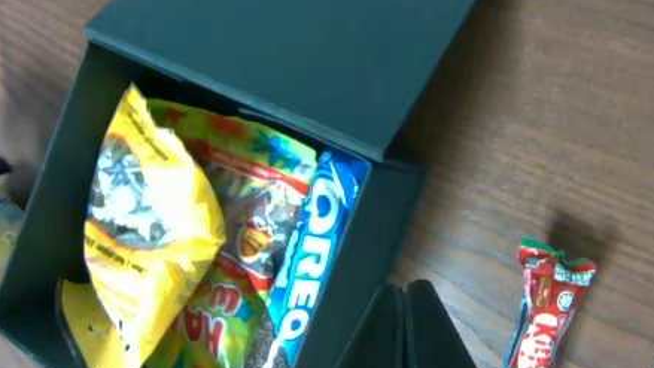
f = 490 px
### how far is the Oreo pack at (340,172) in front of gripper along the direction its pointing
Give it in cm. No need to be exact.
About 16 centimeters, forward only.

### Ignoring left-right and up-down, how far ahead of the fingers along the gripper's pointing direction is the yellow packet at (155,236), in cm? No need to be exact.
Around 16 centimeters to go.

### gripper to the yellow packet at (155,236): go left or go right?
Left for the yellow packet at (155,236).

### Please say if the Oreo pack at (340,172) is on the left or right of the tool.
Left, as far as I can tell.

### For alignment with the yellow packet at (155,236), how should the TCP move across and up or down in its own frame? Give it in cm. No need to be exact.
Move the gripper 14 centimeters to the left and 10 centimeters down.

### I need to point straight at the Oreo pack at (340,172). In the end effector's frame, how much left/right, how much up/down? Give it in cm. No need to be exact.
The alignment correction needed for the Oreo pack at (340,172) in the end effector's frame is 3 centimeters to the left and 5 centimeters down.

